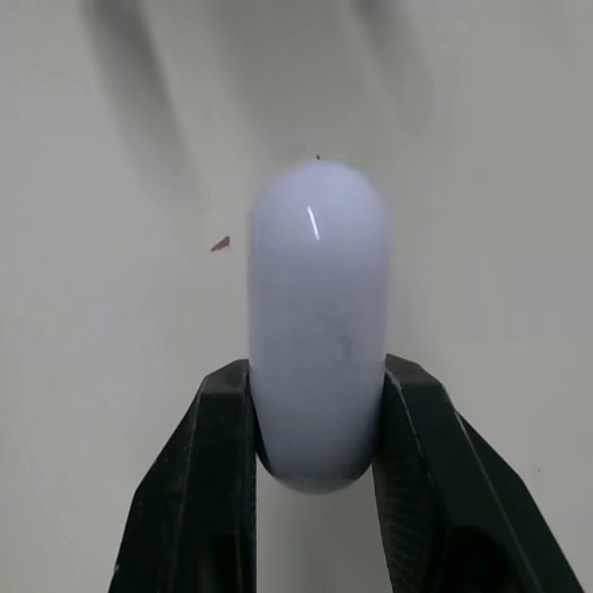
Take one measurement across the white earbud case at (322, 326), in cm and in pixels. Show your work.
True size: about 2.0 cm
Edge pixels: (249, 326), (386, 326)
Apparent size = 386 - 249 = 137 px
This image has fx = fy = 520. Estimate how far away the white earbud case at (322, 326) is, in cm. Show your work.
Distance = focal length * true size / apparent size = 520 * 2.0 / 137 = 7.6 cm
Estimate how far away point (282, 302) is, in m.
0.072
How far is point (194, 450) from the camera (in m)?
0.067
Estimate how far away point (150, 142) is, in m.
0.161
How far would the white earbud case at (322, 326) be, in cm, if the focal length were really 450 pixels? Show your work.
Distance = focal length * true size / apparent size = 450 * 2.0 / 137 = 6.6 cm
